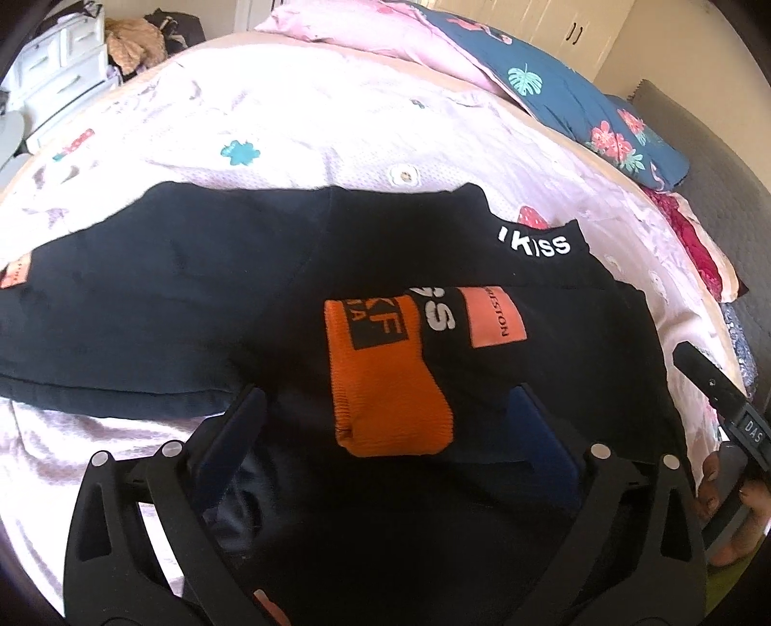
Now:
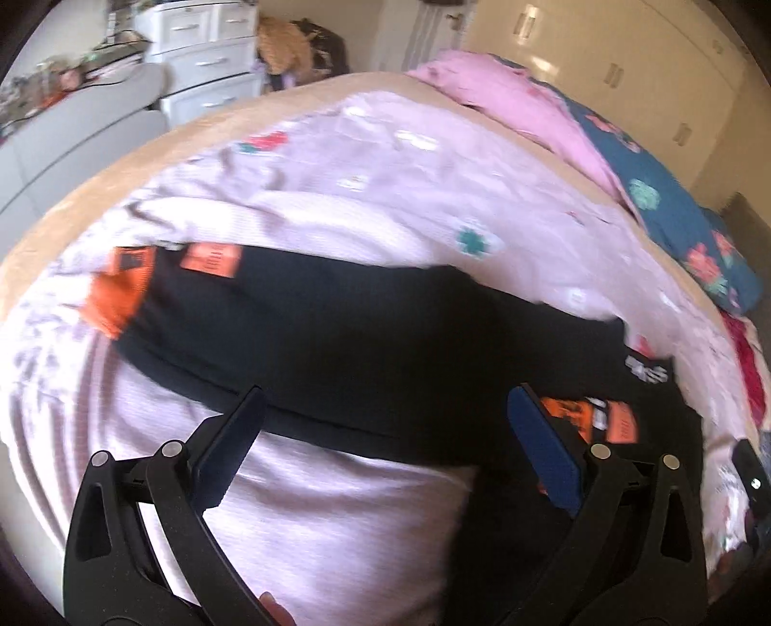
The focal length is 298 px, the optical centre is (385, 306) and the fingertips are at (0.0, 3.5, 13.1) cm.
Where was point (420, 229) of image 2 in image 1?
[174, 162]
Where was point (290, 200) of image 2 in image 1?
[75, 188]
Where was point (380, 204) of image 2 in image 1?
[146, 154]
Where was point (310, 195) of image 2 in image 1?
[89, 175]
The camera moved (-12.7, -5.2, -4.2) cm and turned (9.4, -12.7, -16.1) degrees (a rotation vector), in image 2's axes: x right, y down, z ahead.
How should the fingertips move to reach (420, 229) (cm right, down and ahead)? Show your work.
Match in image 1: (174, 162)
Lens distortion: too large to triangulate
Depth by eye ≈ 27.5 cm
Right of the camera ≈ 3.3 cm
Down from the camera ≈ -7.4 cm
Offset = (right, down, depth) - fingertips = (3.3, -7.4, 27.5) - (0.0, 3.5, 13.1) = (3.3, -10.9, 14.4) cm
Between the fingers? no
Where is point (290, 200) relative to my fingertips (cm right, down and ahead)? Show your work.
Match in image 1: (75, 188)
Lens distortion: too large to triangulate
Depth by eye ≈ 25.6 cm
Right of the camera ≈ -8.9 cm
Down from the camera ≈ -10.0 cm
Offset = (right, down, depth) - fingertips = (-8.9, -10.0, 25.6) - (0.0, 3.5, 13.1) = (-8.9, -13.5, 12.5) cm
Between the fingers? no
